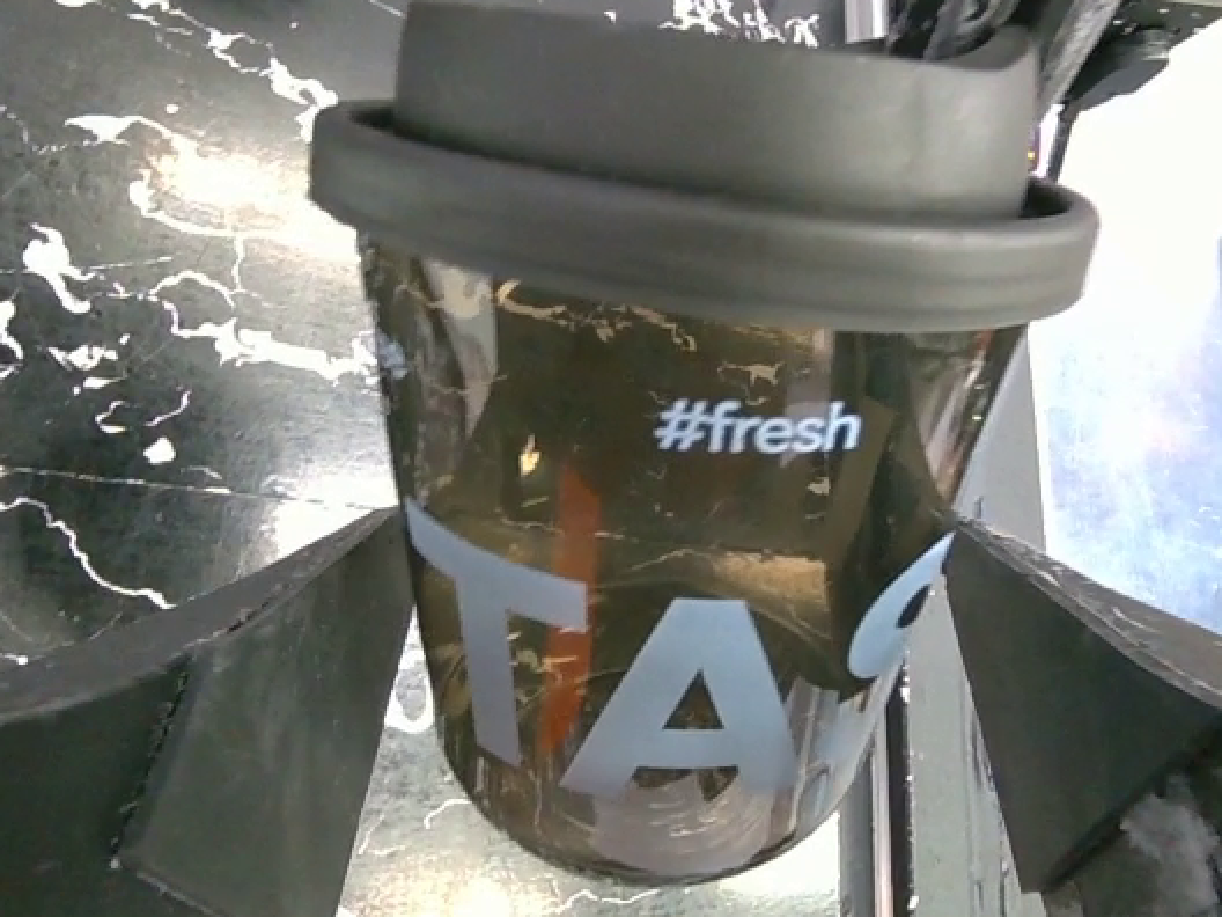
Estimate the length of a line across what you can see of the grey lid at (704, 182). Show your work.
Real size ≈ 2.3 cm
Endpoints: (698, 313), (711, 38)
Size in pixels = √((711 − 698)² + (313 − 38)²) = 275 px
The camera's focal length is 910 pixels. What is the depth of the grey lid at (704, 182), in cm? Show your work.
Depth = focal length × real size / size in pixels = 910 × 2.3 / 275 = 7.6 cm
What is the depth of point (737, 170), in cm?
7.4
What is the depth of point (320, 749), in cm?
11.0
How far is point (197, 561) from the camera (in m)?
0.24
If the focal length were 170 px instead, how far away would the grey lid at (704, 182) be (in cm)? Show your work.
Depth = focal length × real size / size in pixels = 170 × 2.3 / 275 = 1.4 cm
